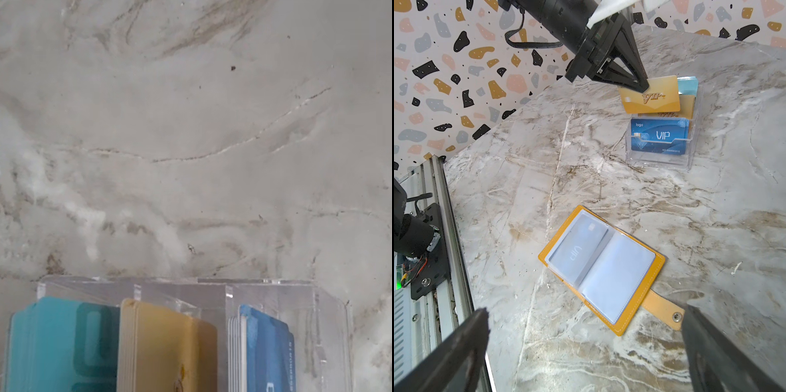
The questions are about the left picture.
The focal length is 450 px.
Operator: 4 in: is the point at <300, 297> farther than that from the camera?
Robot: Yep.
Operator: distance from camera to the point at <170, 333>? Round it.
Robot: 6 in.
Operator: I'm trying to figure out if the point at <1, 297> or the point at <43, 322> is closer to the camera. Which?
Robot: The point at <43, 322>.
Operator: How much distance separates the camera from the point at <36, 281>? Round it.
Robot: 9 in.
Operator: Is the point at <299, 331> more remote from the camera than the point at <137, 30>?
Robot: Nope.
